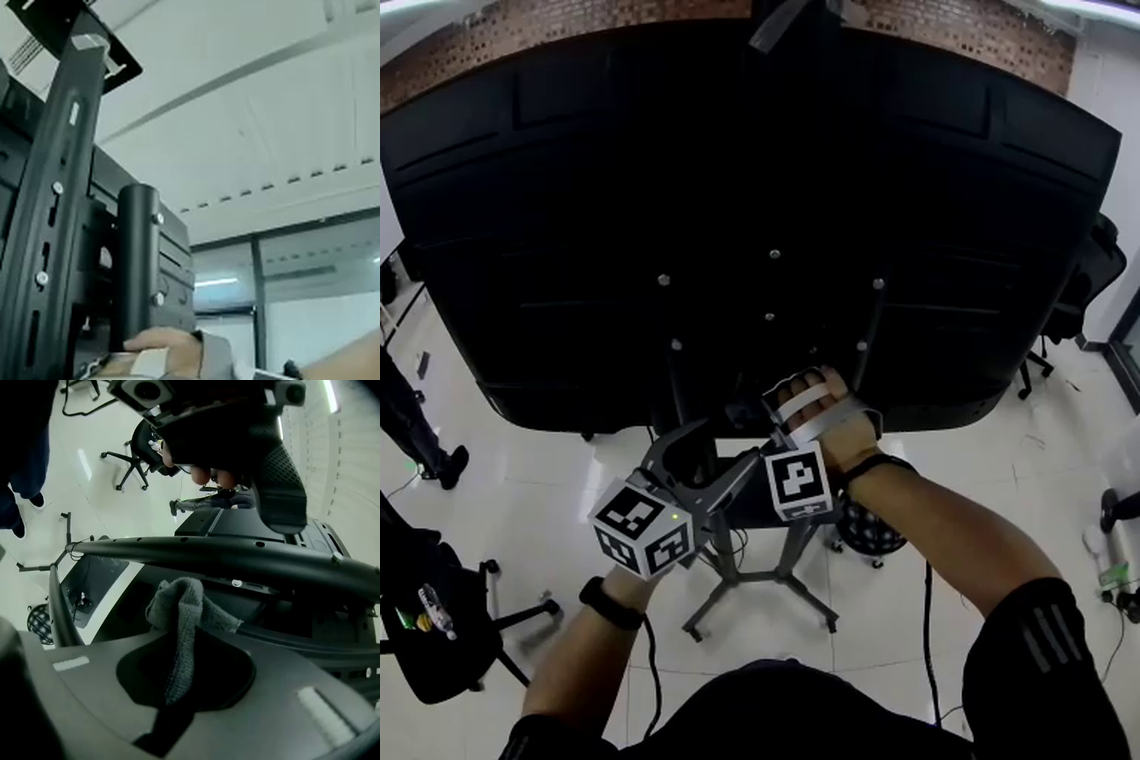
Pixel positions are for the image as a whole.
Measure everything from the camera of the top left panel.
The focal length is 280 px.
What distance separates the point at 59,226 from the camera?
0.231 metres

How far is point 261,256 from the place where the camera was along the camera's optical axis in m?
3.374

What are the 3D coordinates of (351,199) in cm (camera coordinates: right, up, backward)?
(172.3, -3.6, -294.3)

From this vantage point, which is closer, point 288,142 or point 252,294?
point 288,142

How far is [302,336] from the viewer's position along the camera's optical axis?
8.727 ft

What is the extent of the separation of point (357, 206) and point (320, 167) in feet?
2.187

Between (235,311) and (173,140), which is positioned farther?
(235,311)

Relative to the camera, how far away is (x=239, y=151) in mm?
2593

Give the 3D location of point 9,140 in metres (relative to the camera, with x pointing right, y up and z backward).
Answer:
(-0.225, 0.075, -0.315)

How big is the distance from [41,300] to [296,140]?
2593 mm

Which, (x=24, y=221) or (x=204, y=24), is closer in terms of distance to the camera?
(x=24, y=221)

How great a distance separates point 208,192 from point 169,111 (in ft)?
4.790

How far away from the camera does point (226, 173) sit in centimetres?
289.0

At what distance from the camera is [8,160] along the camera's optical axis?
0.683ft

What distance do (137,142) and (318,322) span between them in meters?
2.526

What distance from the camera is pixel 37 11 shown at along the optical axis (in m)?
0.420

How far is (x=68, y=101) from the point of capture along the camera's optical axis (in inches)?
11.82

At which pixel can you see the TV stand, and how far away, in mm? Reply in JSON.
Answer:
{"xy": [50, 237], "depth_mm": 217}
